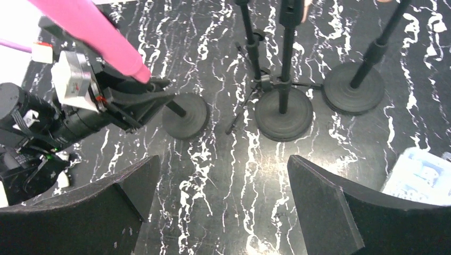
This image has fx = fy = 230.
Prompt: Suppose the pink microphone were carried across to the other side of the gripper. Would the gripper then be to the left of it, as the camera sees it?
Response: yes

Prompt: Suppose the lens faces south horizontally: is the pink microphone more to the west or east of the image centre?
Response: east

